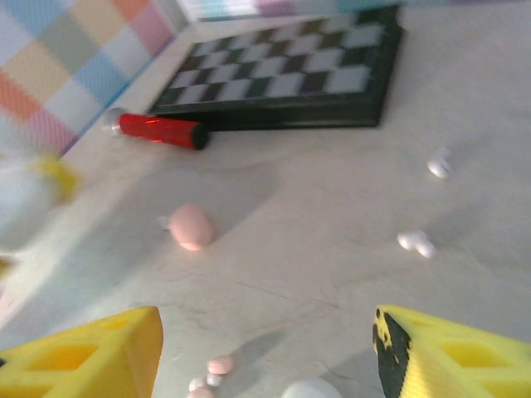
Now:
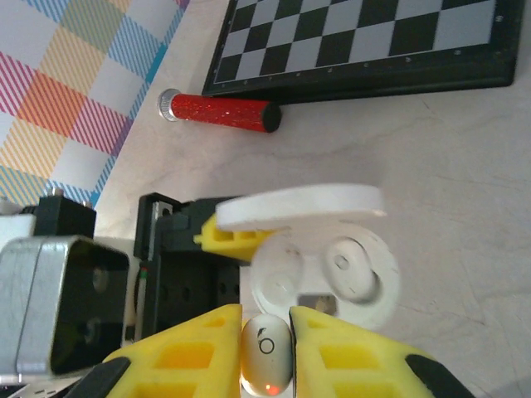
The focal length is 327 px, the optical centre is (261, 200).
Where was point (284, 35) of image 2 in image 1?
[224, 76]
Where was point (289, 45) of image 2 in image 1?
[225, 83]
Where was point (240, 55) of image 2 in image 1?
[184, 88]
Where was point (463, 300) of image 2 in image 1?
[323, 287]
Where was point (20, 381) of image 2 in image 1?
out of view
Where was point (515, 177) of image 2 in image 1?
[375, 191]
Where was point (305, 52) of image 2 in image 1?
[236, 89]
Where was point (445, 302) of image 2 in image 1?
[309, 289]
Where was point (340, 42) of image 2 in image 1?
[263, 84]
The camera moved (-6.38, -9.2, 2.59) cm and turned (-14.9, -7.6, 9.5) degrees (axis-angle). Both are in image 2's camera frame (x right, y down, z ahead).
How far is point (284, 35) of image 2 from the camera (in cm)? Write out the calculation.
Same point in image 1: (224, 76)
Lens distortion: small
Corrected for the turn = (224, 76) rotated by (14.9, 7.6, -9.5) degrees = (235, -26)
Parallax in y = -26 − 35 = -61 px
Pixels from centre = -26 − 200 = -226 px
Depth = (focal length × move down − pixels from centre × move ahead) ÷ parallax = (327 × (-9.2) − (-226) × 2.59) ÷ (-61) = (-3008.4 − (-585.34)) ÷ (-61) = -2423.06 ÷ (-61) = 39.7 cm
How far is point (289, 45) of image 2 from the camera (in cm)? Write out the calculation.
Same point in image 1: (225, 83)
Lens distortion: small
Corrected for the turn = (225, 83) rotated by (14.9, 7.6, -9.5) degrees = (238, -18)
Parallax in y = -18 − 45 = -63 px
Pixels from centre = -18 − 200 = -218 px
Depth = (focal length × move down − pixels from centre × move ahead) ÷ parallax = (327 × (-9.2) − (-218) × 2.59) ÷ (-63) = (-3008.4 − (-564.62)) ÷ (-63) = -2443.78 ÷ (-63) = 38.8 cm
